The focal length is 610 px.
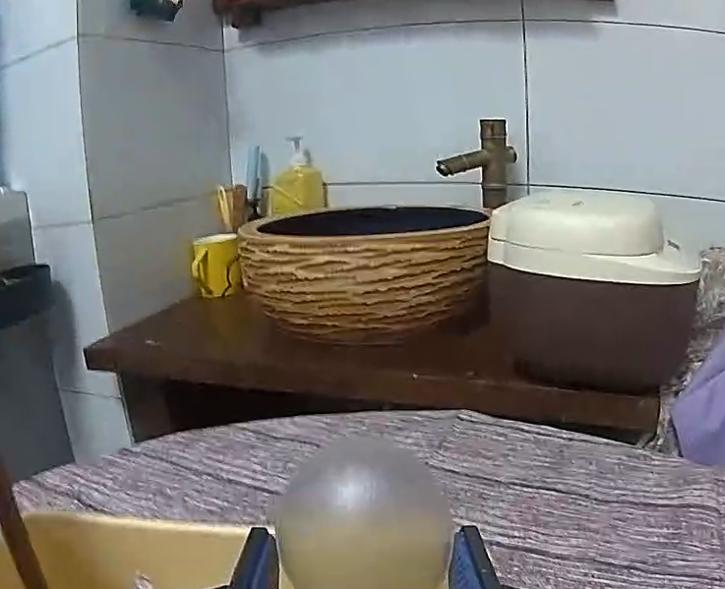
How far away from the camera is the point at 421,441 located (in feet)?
1.653

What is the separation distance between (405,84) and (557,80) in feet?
0.884

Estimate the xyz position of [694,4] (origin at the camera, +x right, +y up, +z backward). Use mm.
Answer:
(552, 519, -836)

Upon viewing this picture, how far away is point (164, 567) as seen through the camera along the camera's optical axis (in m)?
0.155

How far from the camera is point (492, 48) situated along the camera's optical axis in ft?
3.236

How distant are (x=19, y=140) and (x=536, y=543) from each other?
0.973 meters

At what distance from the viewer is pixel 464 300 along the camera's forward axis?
2.503 feet

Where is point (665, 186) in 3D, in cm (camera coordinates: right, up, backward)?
(51.5, 20.2, -93.9)

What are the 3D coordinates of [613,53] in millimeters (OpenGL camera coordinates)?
(419, 425, -914)

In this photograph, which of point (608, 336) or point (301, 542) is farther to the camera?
point (608, 336)

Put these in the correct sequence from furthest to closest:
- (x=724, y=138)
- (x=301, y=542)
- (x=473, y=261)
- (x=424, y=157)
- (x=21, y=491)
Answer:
(x=424, y=157) > (x=724, y=138) > (x=473, y=261) > (x=21, y=491) > (x=301, y=542)

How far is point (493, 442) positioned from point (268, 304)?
0.402m

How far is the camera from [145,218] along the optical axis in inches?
38.82

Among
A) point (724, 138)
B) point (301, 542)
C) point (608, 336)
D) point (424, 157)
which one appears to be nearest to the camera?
point (301, 542)

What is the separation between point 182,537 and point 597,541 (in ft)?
0.982

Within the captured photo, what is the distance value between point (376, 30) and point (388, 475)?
42.31 inches

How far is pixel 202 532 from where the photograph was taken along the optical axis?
15.0 centimetres

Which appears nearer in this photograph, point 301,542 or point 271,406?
point 301,542

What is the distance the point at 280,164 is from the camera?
1.178 metres

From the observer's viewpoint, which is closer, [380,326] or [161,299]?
[380,326]

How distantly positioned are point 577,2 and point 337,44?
443mm

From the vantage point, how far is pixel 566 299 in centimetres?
56.3

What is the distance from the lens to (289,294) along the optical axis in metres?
0.755
